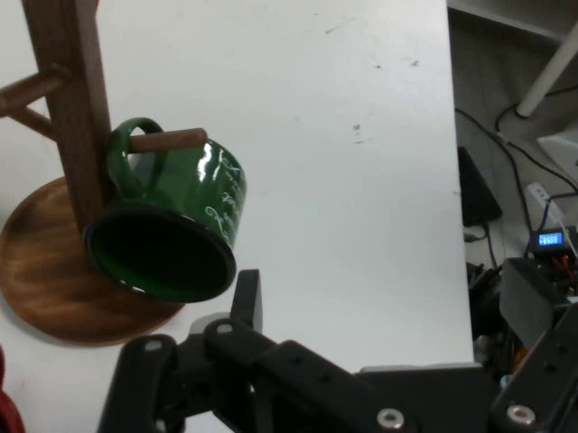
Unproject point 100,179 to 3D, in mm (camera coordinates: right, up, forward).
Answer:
(-108, 21, 315)

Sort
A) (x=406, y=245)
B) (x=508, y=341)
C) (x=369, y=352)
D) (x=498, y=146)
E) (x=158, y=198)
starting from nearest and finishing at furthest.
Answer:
(x=158, y=198), (x=369, y=352), (x=406, y=245), (x=508, y=341), (x=498, y=146)

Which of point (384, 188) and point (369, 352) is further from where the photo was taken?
point (384, 188)

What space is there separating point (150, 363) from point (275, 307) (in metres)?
0.312

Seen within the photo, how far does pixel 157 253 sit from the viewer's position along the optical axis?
0.380 metres

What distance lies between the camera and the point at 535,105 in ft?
4.804

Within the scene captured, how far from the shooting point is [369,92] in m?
0.590

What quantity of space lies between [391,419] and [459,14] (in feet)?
5.956

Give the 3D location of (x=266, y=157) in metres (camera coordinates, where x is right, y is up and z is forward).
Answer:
(-0.021, 0.055, 0.511)

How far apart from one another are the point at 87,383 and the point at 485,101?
54.81 inches

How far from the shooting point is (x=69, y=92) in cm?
26.1

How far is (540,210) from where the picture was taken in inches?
52.26

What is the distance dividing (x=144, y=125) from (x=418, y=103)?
0.364 metres

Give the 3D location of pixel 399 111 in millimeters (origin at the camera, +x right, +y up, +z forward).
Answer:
(118, 112, 585)

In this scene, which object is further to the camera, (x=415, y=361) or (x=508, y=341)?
(x=508, y=341)

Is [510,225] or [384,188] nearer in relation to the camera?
[384,188]

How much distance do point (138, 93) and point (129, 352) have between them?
16.98 inches

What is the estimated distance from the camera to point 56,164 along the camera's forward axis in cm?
45.5

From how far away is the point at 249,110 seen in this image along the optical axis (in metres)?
0.539

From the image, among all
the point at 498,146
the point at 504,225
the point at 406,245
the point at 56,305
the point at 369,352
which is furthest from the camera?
the point at 498,146

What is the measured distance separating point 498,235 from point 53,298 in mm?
1087

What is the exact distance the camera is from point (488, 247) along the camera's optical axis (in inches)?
48.61

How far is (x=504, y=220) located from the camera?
128.9 cm
